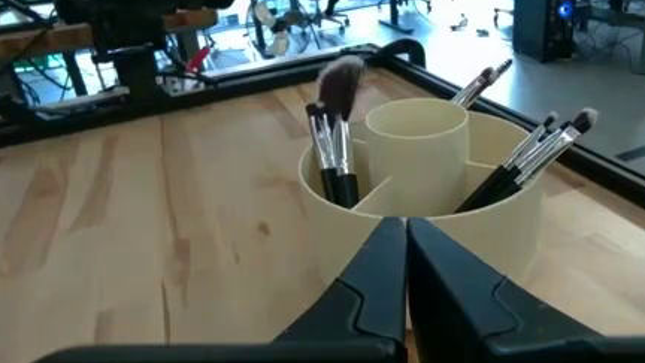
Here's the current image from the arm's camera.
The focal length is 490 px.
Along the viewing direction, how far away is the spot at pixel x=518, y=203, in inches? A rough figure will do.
I'd say 10 inches.
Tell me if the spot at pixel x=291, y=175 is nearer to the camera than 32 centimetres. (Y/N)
N.
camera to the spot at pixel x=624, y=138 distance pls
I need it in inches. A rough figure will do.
Somewhere near 86 inches.
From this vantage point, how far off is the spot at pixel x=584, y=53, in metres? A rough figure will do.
3.30 metres.
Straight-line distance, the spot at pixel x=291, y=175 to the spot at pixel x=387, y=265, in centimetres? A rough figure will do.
About 42 centimetres, straight-line.
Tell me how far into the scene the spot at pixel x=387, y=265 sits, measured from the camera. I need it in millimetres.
80 millimetres.
